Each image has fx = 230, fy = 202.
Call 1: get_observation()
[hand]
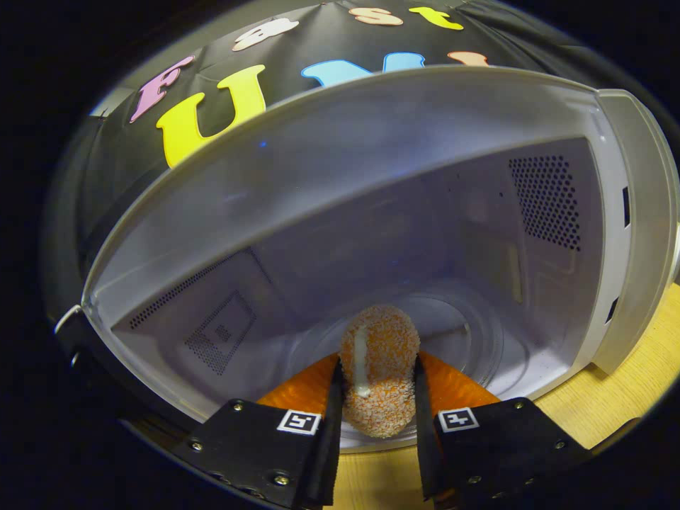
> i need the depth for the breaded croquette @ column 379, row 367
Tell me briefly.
About 107 mm from the camera.
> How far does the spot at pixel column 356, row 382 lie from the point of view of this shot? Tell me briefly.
104 mm from the camera.
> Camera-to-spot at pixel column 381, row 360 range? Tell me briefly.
It's about 109 mm away.
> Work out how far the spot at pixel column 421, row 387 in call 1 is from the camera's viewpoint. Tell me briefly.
Depth: 89 mm.
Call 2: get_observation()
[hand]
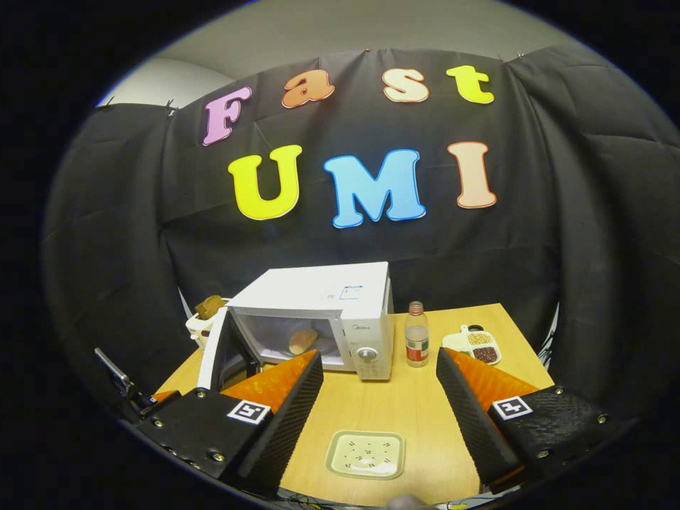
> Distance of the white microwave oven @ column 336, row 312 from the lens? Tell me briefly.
458 mm.
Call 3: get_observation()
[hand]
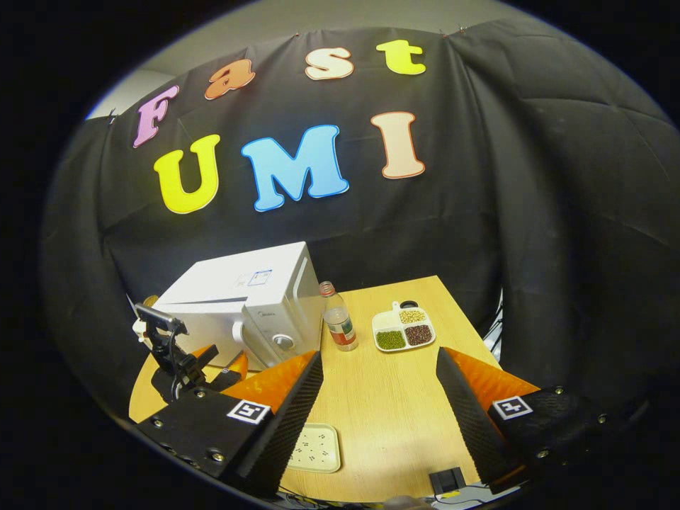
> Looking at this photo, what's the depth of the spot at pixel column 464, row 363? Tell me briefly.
104 mm.
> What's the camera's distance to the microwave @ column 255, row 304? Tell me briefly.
I'd estimate 401 mm.
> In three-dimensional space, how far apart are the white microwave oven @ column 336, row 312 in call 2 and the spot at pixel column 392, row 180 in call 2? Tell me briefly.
About 577 mm, straight-line.
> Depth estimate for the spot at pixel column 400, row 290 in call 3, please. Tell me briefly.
739 mm, roughly.
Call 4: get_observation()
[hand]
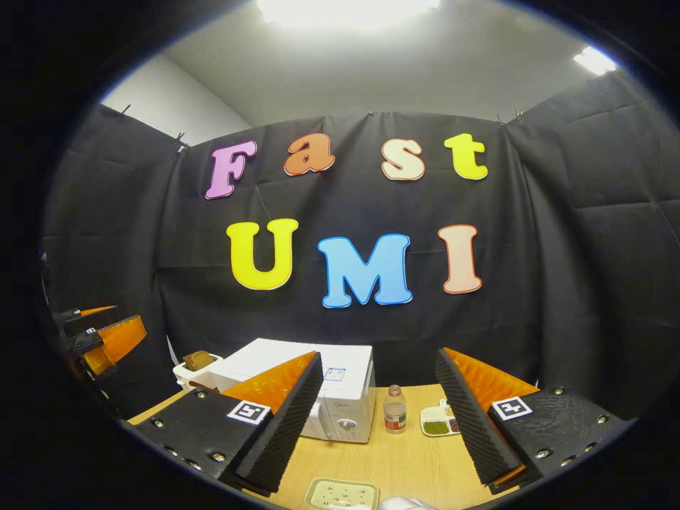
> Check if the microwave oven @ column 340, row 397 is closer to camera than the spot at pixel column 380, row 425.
yes
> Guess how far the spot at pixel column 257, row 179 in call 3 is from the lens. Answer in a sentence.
The spot at pixel column 257, row 179 in call 3 sits about 747 mm away.
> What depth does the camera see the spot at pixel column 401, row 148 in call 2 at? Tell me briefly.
The depth is 738 mm.
